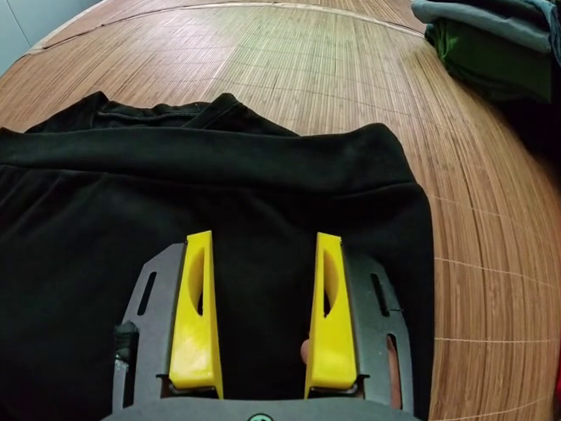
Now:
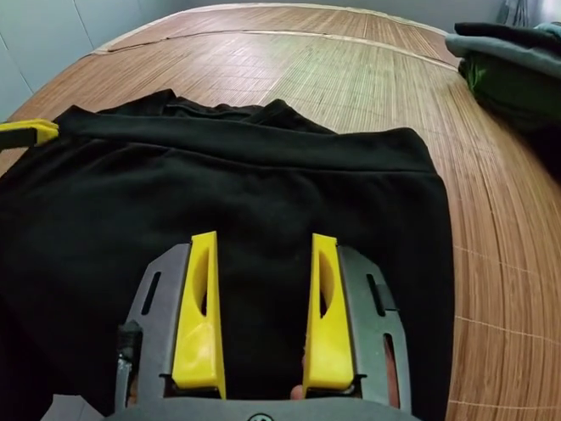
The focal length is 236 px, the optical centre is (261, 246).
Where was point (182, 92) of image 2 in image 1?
[117, 89]
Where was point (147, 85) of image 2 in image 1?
[81, 82]
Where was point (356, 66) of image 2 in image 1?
[313, 38]
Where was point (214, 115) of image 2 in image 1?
[151, 119]
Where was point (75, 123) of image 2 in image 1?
[5, 149]
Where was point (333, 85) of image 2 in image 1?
[288, 63]
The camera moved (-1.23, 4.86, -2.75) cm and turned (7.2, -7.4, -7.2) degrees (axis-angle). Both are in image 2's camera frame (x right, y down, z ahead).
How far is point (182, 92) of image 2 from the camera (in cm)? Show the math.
In image 1: (117, 89)
Lens distortion: too large to triangulate
Depth by eye ≈ 34.4 cm
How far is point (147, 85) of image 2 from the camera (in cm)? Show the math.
In image 1: (81, 82)
Lens distortion: too large to triangulate
Depth by eye ≈ 38.8 cm
